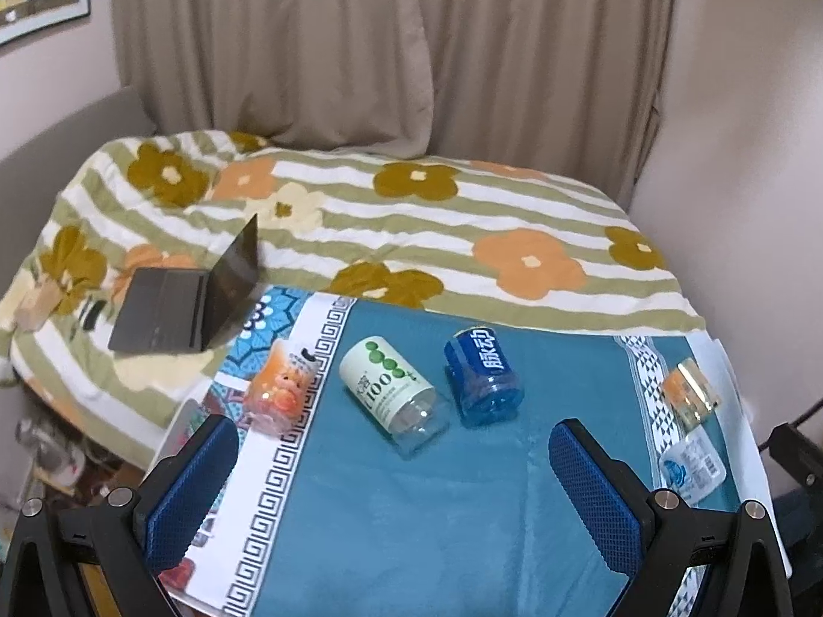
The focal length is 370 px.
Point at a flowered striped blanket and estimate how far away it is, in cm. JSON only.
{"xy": [483, 242], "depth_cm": 93.0}
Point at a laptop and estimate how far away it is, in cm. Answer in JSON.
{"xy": [175, 310], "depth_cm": 72.8}
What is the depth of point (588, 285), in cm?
83.2
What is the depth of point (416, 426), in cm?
34.3
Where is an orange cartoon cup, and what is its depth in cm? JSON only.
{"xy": [276, 391], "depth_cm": 33.4}
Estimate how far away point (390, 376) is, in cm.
34.8
